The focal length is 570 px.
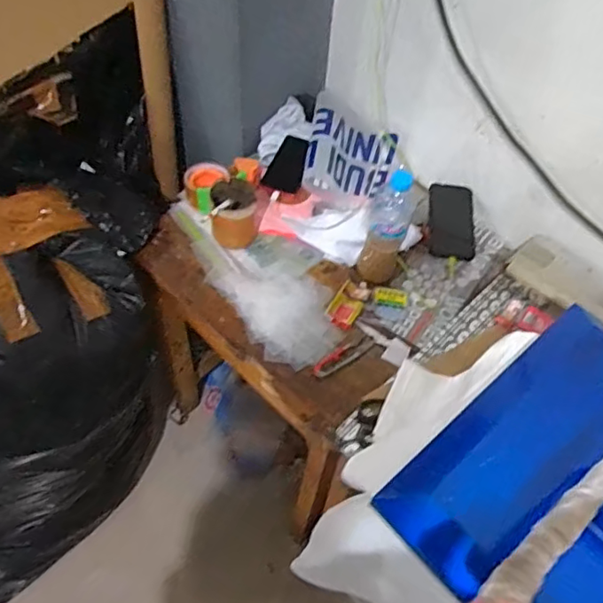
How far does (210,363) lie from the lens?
162.3 cm

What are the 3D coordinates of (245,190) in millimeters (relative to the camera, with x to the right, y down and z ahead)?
(-100, -198, 1015)

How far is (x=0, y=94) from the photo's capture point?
3.737ft

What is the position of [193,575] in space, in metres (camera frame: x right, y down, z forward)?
(-0.272, 0.692, 1.438)

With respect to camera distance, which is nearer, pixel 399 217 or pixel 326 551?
pixel 326 551

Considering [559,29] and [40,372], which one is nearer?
[559,29]

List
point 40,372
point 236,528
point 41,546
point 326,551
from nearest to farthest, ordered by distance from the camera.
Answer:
point 326,551 < point 40,372 < point 41,546 < point 236,528

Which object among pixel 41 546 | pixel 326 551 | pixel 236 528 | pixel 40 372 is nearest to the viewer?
pixel 326 551

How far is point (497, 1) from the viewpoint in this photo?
33.41 inches

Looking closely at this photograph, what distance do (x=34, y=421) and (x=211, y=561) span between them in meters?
0.68

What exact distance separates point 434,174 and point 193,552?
1.11 m

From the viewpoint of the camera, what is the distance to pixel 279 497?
1525mm

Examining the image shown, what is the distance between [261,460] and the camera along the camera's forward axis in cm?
157.9

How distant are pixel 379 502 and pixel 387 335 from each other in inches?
15.83

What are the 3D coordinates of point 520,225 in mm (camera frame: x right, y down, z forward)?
(396, -137, 1028)

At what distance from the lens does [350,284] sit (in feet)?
3.24

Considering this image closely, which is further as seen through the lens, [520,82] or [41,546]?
[41,546]

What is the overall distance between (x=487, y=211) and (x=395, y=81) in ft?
0.99

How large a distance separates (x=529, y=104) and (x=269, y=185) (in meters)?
0.47

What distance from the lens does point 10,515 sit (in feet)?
3.75

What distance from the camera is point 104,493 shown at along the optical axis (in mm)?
1339

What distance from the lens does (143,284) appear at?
1.01 metres

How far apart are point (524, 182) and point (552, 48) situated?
0.22 m
